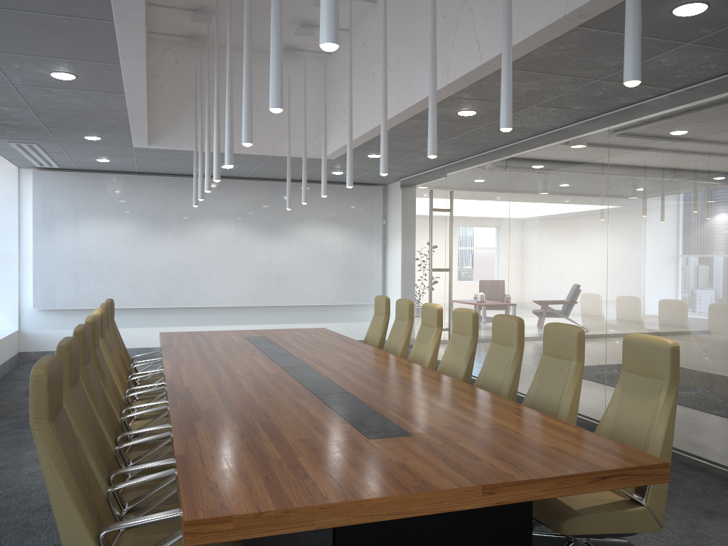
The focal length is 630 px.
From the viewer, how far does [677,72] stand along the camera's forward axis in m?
5.37

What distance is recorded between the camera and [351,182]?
253 inches

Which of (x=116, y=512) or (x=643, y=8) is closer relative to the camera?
(x=116, y=512)

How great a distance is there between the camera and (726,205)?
5.48 m

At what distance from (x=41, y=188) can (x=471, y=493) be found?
35.3ft

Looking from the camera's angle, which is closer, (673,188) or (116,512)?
(116,512)

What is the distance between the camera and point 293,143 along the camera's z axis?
9.61 m

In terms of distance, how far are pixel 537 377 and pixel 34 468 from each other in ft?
14.6

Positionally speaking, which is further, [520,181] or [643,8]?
[520,181]

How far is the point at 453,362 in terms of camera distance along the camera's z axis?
6.32 m

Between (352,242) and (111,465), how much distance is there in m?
9.39

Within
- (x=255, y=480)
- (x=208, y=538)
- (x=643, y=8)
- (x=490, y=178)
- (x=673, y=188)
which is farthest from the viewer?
(x=490, y=178)

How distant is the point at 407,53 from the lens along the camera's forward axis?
6.65 m

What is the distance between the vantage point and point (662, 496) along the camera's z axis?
3.76 meters

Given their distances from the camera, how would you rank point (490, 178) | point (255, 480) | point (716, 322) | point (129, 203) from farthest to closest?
point (129, 203) → point (490, 178) → point (716, 322) → point (255, 480)

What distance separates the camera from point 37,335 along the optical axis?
11.4 meters

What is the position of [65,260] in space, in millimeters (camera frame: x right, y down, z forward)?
(-5378, -224, 11342)

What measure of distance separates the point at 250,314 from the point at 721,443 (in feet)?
29.4

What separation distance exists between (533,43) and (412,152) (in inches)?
187

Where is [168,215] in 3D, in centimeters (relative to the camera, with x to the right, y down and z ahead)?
(-370, -109, 1190)

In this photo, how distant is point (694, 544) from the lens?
421 centimetres

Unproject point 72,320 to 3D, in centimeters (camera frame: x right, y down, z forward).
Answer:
(-536, 87, 1160)

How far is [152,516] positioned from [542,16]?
3916 millimetres
